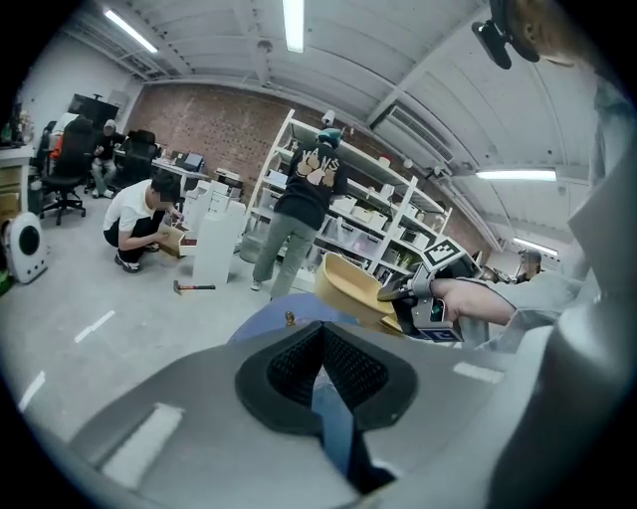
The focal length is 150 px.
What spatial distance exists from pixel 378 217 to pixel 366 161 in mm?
804

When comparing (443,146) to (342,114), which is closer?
(443,146)

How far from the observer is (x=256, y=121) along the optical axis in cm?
194.3

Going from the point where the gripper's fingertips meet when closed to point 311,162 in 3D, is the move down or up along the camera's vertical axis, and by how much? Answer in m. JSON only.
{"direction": "up", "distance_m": 0.645}

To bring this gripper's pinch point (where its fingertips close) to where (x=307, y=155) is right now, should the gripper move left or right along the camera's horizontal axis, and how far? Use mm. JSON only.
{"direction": "left", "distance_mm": 106}

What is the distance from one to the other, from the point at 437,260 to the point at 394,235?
7.487 feet

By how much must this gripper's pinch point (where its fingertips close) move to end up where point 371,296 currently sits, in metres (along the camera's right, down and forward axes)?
(0.103, 0.048, 0.208)

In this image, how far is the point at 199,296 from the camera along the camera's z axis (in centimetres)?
91.7

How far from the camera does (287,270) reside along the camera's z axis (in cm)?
120.0

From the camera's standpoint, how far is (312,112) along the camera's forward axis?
2004 mm

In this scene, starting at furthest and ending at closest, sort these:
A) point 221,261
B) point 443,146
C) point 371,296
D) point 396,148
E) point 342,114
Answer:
point 396,148 → point 342,114 → point 443,146 → point 221,261 → point 371,296

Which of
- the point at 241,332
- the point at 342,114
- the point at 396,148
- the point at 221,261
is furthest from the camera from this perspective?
the point at 396,148

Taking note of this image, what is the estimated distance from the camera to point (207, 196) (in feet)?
5.385

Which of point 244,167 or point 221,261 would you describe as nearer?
point 221,261

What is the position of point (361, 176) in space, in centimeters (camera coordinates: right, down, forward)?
(68.0, -127.6, 236.0)

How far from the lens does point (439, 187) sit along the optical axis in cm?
254.5

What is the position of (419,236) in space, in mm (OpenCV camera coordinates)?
(1607, -249, 2216)

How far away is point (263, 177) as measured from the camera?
1.696 m

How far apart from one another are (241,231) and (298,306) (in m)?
1.827

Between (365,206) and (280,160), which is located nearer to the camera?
(280,160)

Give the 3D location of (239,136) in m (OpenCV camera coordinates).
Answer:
(-1.384, -1.932, 1.978)

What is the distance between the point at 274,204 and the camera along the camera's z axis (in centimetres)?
177.9

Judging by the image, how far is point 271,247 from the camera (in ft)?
3.730

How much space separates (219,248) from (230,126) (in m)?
2.401

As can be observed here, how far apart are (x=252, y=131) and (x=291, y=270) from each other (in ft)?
8.118

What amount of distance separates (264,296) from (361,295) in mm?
1193

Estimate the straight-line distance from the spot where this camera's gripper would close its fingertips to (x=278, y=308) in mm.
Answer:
254
